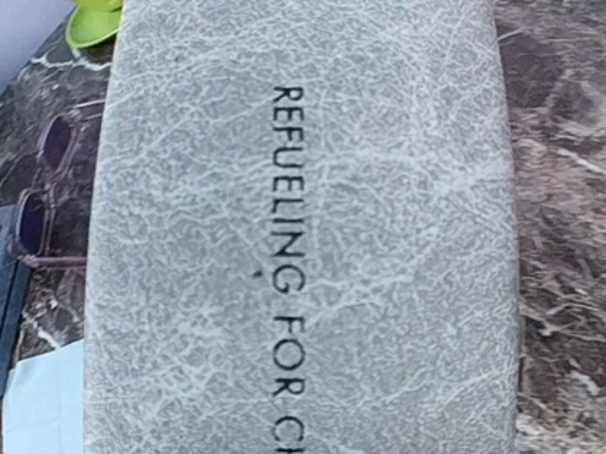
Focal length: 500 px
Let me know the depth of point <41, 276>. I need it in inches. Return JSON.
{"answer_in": 14.3}
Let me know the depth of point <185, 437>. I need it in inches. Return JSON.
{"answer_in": 2.5}
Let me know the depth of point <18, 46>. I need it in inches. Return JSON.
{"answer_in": 22.0}
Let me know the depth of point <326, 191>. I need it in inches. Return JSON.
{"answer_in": 2.8}
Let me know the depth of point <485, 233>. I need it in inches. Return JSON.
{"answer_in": 2.8}
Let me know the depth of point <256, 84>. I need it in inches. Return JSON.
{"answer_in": 2.9}
